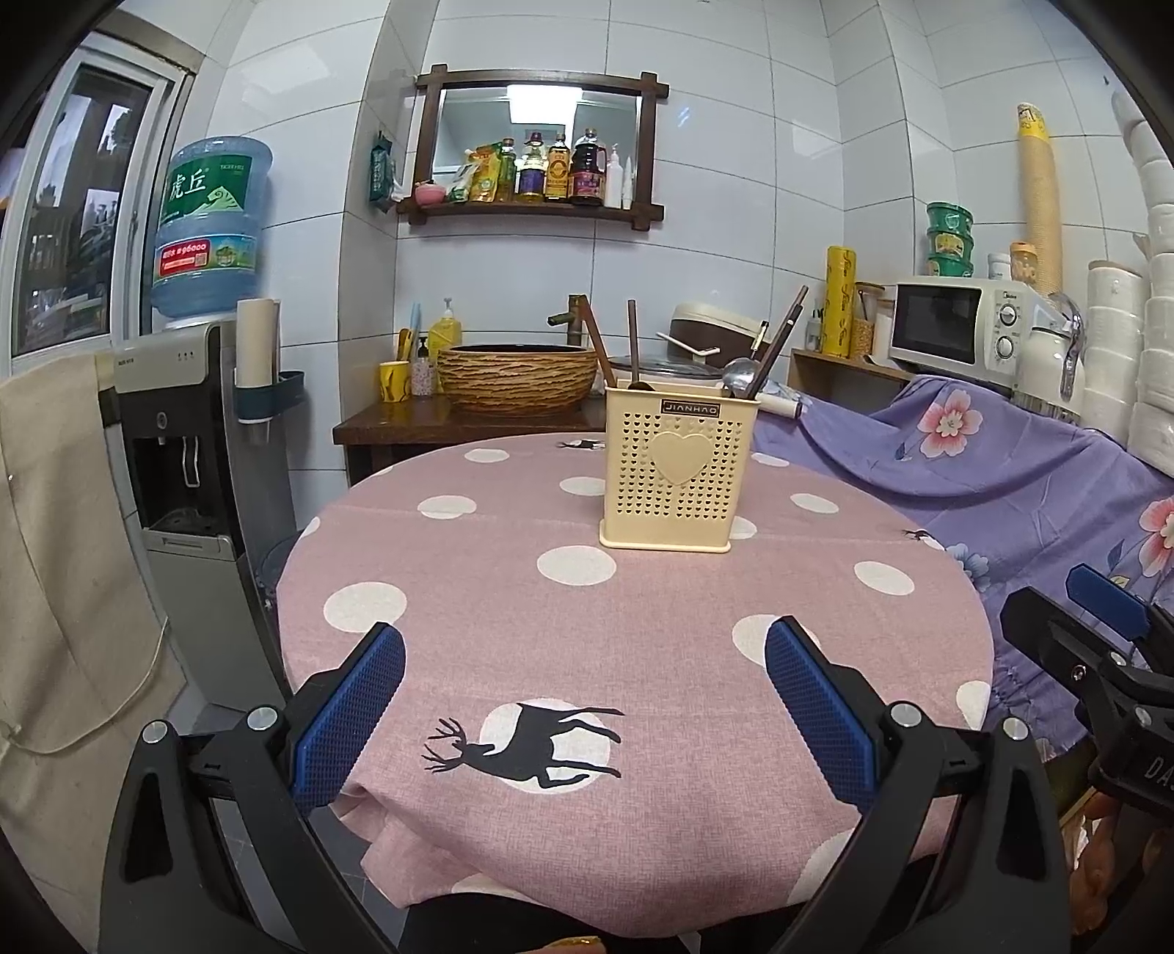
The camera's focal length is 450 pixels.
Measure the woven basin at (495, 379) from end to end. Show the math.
Real span ≈ 34.7 cm
Opposite edges: (439, 379), (593, 379)
Span in the image = 593 - 439 = 154 px
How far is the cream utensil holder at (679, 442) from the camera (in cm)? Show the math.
Real span ≈ 12.9 cm
Opposite edges: (607, 463), (744, 470)
Span in the image = √((744 - 607)² + (470 - 463)²) = 137 px
Distance = focal length × real span / span in the image = 450 × 12.9 / 137 = 42.4 cm
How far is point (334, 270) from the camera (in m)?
0.778
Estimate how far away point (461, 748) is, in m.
0.209
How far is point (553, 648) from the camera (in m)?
0.296
